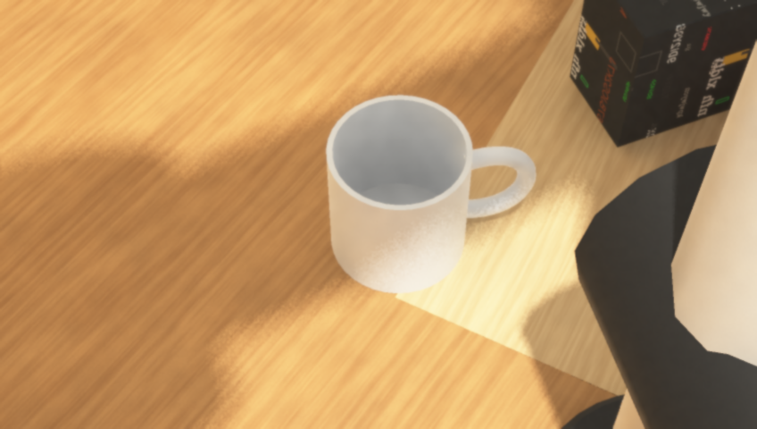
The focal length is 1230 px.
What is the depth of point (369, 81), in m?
0.75
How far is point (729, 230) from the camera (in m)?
0.35
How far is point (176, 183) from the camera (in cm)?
70.7
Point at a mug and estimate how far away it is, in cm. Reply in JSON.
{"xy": [408, 171], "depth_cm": 69.1}
